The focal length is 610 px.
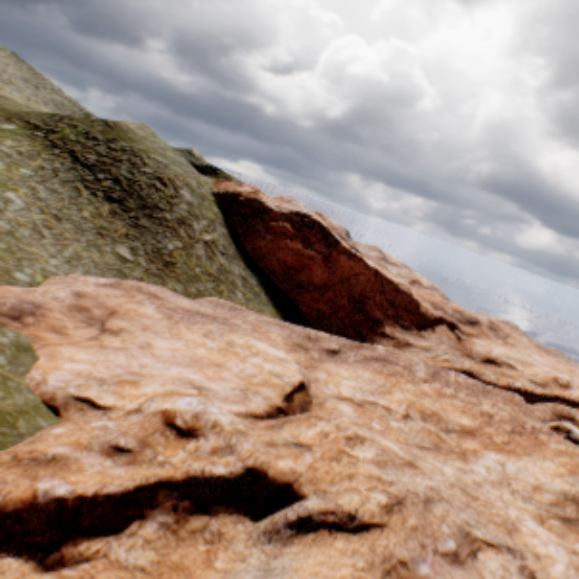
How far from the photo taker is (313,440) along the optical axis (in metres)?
25.8

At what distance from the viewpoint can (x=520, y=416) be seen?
136 ft

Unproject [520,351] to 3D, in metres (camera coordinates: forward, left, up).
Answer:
(67.91, -25.72, -6.59)

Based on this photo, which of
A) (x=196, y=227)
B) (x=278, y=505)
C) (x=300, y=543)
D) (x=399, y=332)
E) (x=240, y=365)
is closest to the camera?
(x=300, y=543)

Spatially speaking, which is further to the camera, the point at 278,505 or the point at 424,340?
the point at 424,340

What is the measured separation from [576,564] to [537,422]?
16668 millimetres

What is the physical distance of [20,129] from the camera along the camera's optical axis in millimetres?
48776

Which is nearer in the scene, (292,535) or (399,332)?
(292,535)

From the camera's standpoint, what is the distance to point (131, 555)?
2047 centimetres

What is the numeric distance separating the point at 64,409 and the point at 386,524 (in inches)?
510

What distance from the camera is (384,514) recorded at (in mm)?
22607

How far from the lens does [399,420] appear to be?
37282mm

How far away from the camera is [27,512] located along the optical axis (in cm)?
2055

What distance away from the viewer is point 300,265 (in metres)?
57.1

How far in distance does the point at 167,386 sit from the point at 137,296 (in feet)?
29.8

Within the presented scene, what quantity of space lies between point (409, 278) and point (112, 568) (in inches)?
2489

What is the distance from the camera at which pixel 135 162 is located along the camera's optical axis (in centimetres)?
5097

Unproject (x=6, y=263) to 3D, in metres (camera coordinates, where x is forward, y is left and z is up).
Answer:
(33.86, 14.39, 1.68)

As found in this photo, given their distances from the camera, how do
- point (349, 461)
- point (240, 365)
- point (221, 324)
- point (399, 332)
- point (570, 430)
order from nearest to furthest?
point (349, 461) → point (240, 365) → point (221, 324) → point (570, 430) → point (399, 332)

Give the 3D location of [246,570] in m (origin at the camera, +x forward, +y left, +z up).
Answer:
(20.47, 1.09, -8.05)

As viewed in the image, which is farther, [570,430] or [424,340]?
[424,340]

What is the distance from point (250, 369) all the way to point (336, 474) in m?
10.3

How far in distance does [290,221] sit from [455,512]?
36649mm
